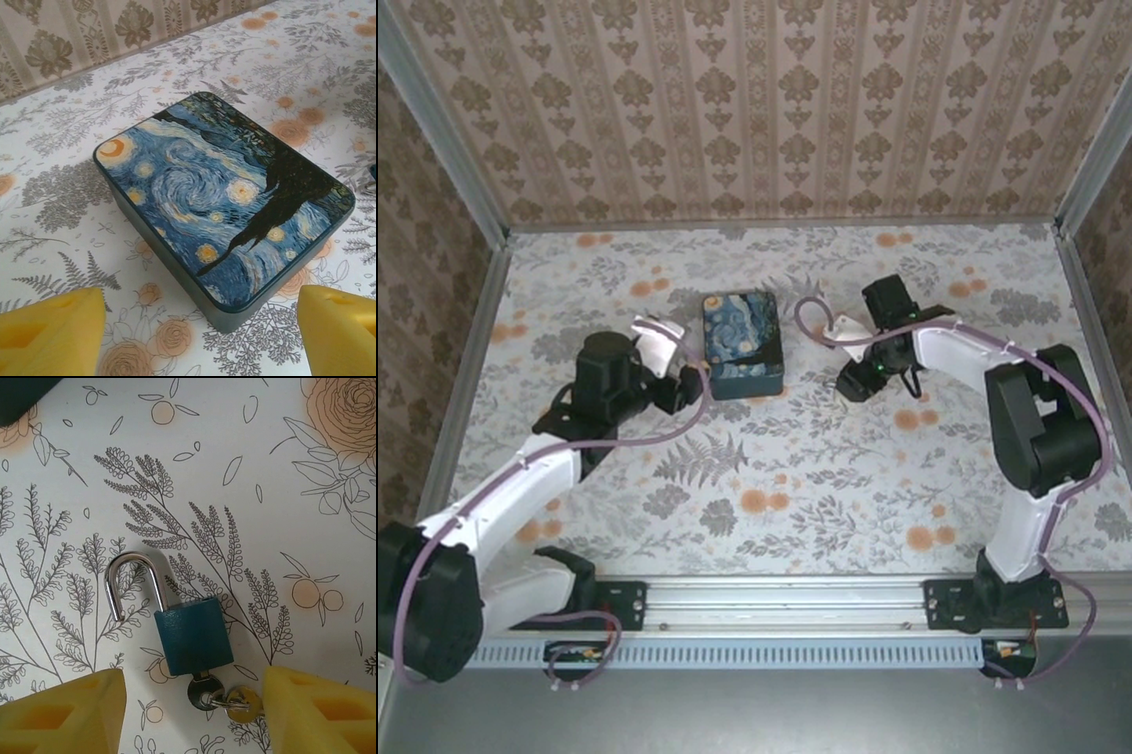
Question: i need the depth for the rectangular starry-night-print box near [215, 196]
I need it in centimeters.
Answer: 22.4cm

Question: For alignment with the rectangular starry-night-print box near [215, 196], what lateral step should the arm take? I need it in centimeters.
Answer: 1.5cm to the right

